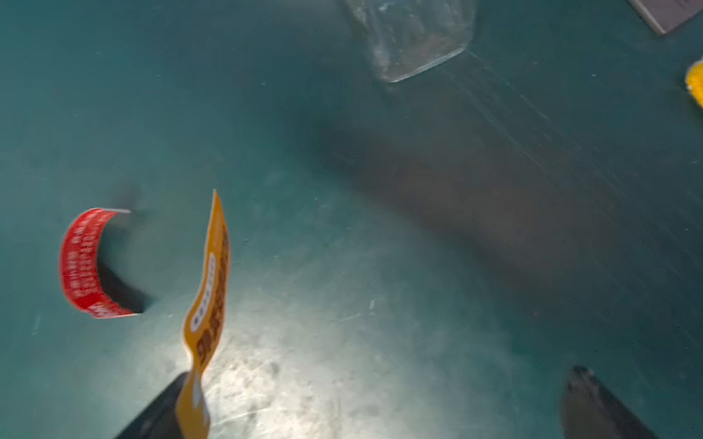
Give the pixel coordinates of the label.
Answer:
(208, 303)

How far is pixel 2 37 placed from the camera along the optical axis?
0.263 meters

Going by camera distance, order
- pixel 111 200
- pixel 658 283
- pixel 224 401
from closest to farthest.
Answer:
pixel 658 283 → pixel 224 401 → pixel 111 200

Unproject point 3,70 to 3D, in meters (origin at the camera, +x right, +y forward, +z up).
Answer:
(-0.214, 0.261, 0.087)

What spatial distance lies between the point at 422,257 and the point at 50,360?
0.199m

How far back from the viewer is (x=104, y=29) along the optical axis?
246mm

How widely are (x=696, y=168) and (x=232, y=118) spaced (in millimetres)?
219

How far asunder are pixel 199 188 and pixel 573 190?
0.602ft

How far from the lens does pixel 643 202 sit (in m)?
0.175

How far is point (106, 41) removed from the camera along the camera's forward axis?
0.245 meters

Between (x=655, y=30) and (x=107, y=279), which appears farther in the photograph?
(x=107, y=279)

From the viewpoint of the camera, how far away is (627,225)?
6.93 inches

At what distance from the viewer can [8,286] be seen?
24.7 centimetres

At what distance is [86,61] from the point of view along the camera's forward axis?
0.247 metres

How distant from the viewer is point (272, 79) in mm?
219

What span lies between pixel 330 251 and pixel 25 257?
0.573 ft

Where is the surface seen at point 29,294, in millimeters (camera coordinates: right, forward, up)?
(-173, 244, -36)

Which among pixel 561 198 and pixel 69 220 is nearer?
pixel 561 198
